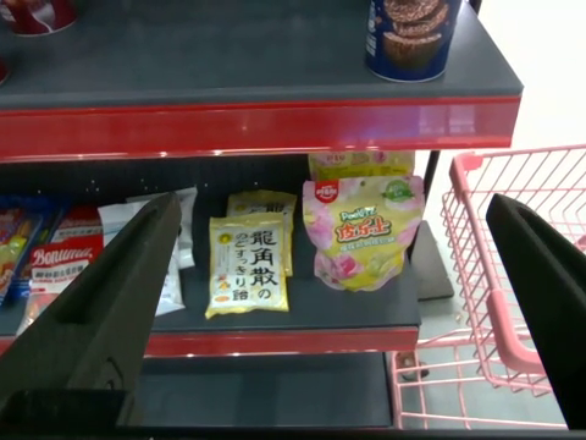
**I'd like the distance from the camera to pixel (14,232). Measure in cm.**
Around 73.8 centimetres.

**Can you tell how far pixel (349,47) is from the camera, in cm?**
Around 35.4 centimetres.

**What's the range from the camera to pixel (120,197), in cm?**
Around 82.6 centimetres.

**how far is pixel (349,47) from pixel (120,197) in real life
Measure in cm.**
Around 63.1 centimetres.

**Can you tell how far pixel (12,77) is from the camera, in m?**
Around 0.338 metres.

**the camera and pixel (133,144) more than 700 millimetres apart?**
No.

